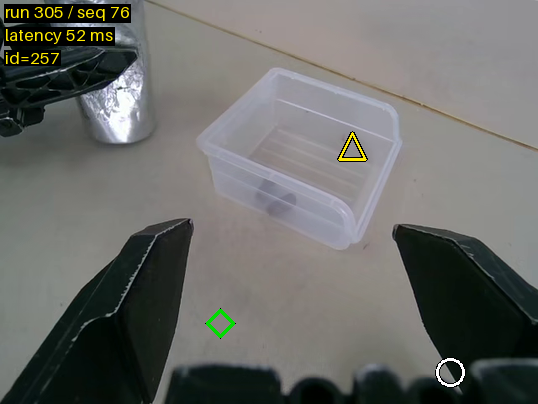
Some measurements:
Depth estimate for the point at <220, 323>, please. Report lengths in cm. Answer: 17.5 cm
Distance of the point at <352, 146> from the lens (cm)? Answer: 26.2 cm
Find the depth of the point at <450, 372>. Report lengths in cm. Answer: 7.6 cm
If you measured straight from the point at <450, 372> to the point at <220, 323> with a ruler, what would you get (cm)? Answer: 12.2 cm
